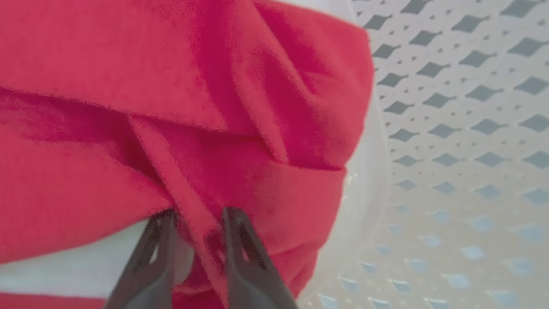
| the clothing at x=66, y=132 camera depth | 9 cm. |
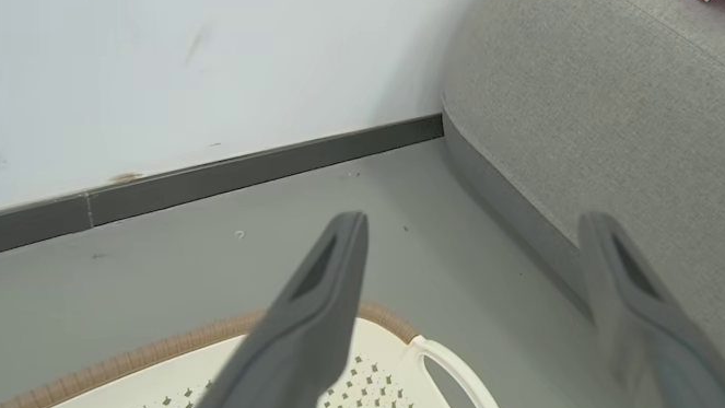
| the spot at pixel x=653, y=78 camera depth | 40 cm. |
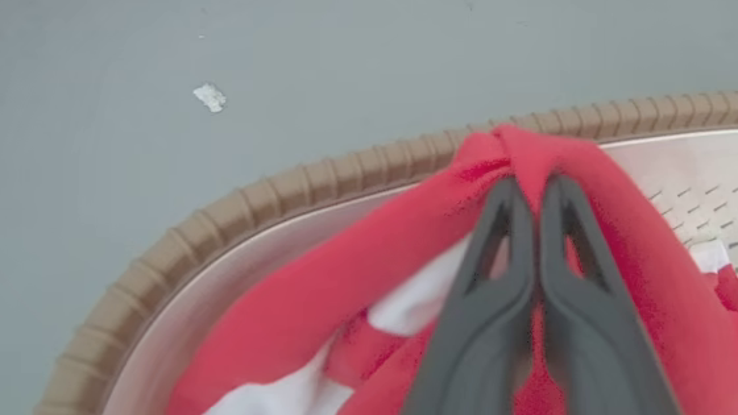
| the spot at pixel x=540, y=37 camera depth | 37 cm. |
